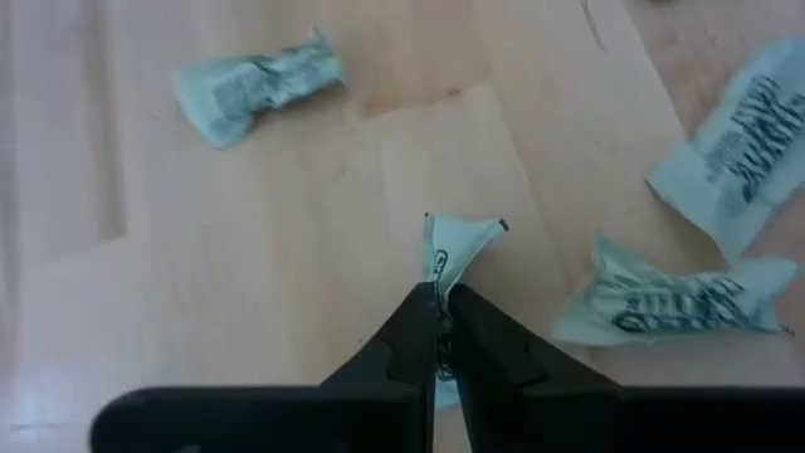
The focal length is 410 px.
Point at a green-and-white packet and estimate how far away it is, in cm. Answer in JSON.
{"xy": [228, 88], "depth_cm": 13.2}
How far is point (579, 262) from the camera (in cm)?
11.1
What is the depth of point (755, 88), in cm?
10.7
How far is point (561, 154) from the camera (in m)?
0.118
